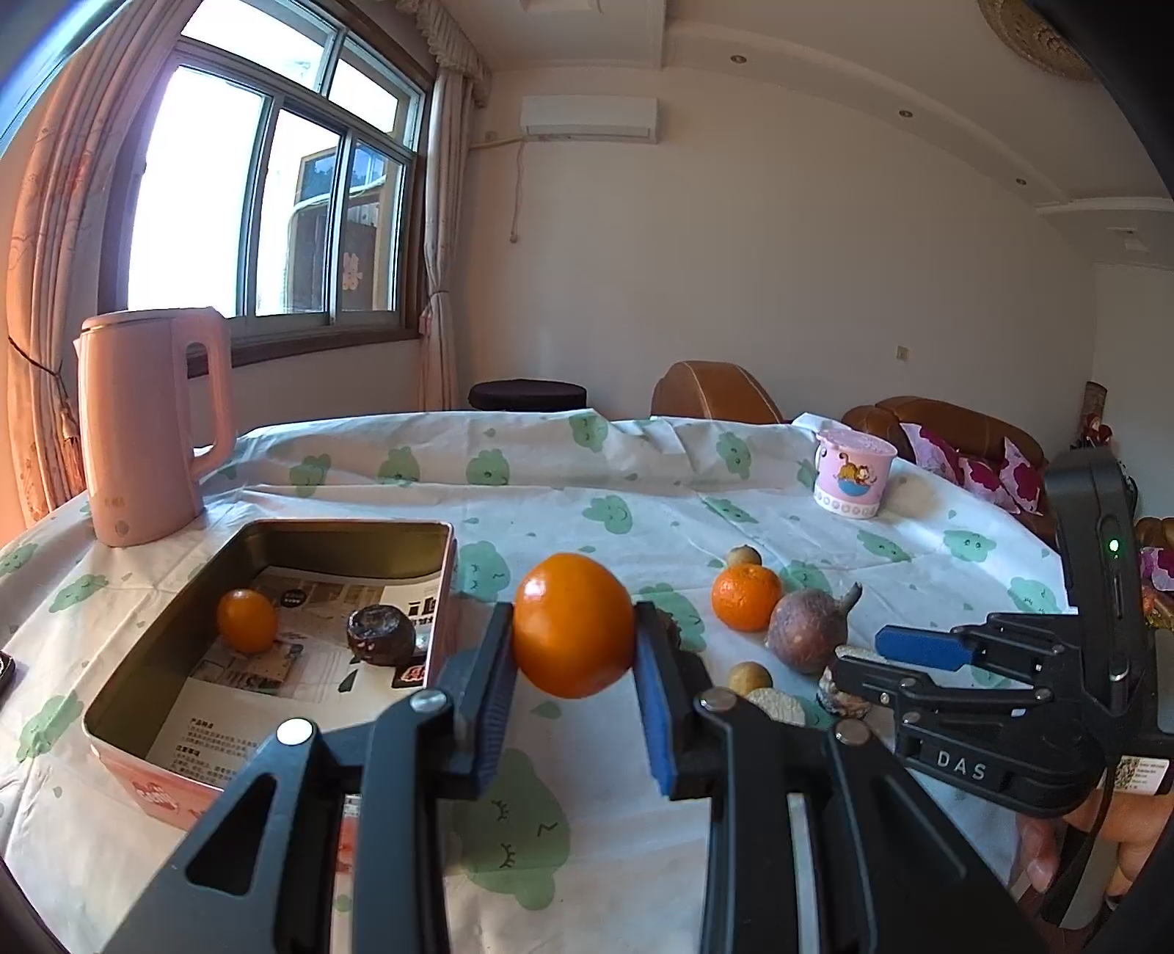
Input: How wide must the gripper open to fit around the smooth orange fruit at (572, 610)?
Output: Around 30mm
Input: Report the depth value at the smooth orange fruit at (572, 610).
Output: Around 104mm
